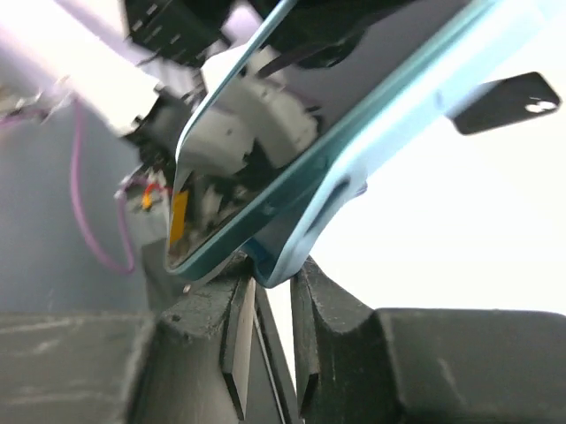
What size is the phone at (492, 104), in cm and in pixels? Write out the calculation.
Actual size ~ 14.2 cm
Endpoints: (455, 114), (553, 89)
Apparent size = sqrt((553 - 455)**2 + (114 - 89)**2) = 101 px
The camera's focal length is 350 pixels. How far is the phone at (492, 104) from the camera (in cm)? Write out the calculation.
Distance from the camera = focal length * actual size / apparent size = 350 * 14.2 / 101 = 49.2 cm
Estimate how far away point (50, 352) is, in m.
0.031
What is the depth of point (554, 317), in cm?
3.4
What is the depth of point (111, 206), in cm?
54.4
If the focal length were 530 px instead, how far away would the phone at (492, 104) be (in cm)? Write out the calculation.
Distance from the camera = focal length * actual size / apparent size = 530 * 14.2 / 101 = 74.5 cm
